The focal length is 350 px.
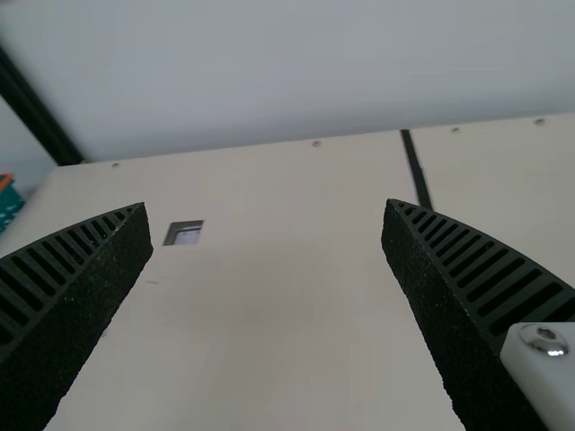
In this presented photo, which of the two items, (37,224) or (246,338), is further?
(37,224)

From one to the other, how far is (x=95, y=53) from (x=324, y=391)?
69.9 cm

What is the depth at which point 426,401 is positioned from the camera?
0.367 metres

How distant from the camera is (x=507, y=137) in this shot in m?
0.607

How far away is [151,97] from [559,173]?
74.0 cm

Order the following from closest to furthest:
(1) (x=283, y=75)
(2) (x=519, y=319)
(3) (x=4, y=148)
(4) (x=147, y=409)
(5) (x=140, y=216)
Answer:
(2) (x=519, y=319) → (5) (x=140, y=216) → (4) (x=147, y=409) → (1) (x=283, y=75) → (3) (x=4, y=148)

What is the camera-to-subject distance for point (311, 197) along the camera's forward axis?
0.595 meters

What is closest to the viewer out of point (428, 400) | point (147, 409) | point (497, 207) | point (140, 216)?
point (140, 216)

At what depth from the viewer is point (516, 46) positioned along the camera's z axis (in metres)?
0.588

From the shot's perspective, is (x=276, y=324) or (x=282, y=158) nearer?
(x=276, y=324)

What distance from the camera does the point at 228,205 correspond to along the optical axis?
619 millimetres

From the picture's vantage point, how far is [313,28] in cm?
59.7

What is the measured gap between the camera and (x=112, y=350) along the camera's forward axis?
470mm

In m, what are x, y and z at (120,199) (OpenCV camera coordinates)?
(-0.327, -0.030, 0.686)

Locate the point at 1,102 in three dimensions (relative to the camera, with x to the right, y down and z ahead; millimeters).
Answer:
(-623, -244, 758)

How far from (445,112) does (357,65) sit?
204 mm

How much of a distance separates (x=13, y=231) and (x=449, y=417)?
79.5 centimetres

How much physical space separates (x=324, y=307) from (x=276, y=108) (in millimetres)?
427

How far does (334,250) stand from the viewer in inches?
20.23

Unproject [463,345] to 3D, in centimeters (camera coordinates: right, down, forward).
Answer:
(3.7, 2.8, 7.4)

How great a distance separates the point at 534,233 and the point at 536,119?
26.9 centimetres

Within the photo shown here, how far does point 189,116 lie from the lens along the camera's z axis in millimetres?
744
